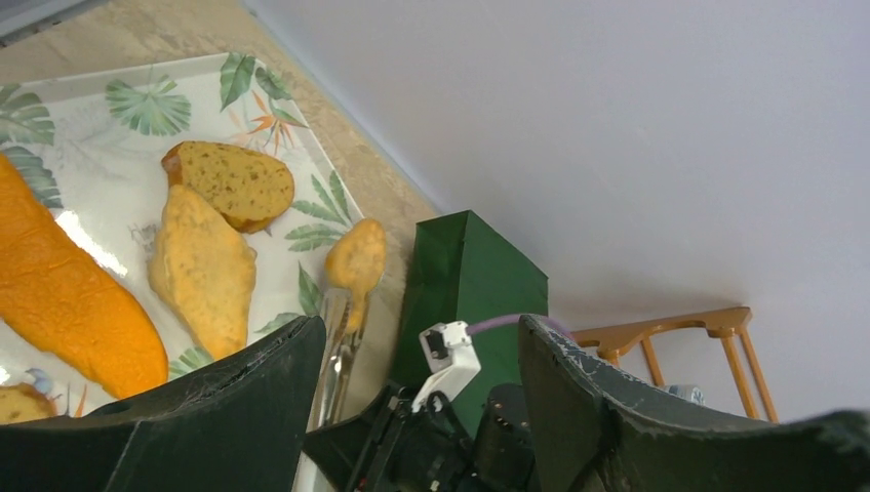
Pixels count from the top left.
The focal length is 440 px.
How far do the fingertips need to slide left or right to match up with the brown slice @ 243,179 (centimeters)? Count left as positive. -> 18.9
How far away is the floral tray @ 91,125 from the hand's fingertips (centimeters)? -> 39.7
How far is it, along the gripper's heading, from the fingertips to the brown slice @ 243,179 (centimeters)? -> 26.2
